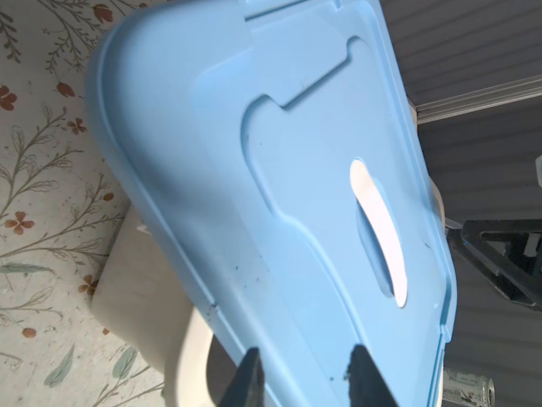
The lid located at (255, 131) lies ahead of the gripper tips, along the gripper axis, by 64 mm.
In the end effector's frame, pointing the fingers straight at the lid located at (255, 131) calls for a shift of 19 mm left and 46 mm up.
